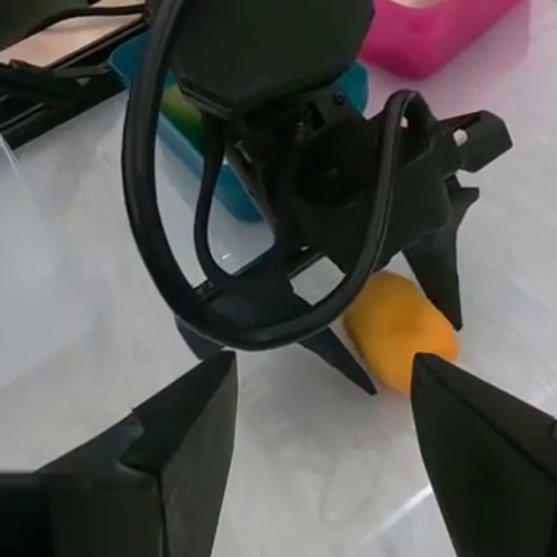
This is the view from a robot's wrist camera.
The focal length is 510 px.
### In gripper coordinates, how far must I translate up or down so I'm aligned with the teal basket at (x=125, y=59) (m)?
0.081 m up

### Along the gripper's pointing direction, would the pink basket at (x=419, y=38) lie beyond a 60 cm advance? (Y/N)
N

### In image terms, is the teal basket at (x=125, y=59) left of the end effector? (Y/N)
Y

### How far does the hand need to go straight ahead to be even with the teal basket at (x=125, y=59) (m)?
0.340 m

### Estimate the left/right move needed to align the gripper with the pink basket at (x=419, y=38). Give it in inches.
3.6 in right

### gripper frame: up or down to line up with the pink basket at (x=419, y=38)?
up

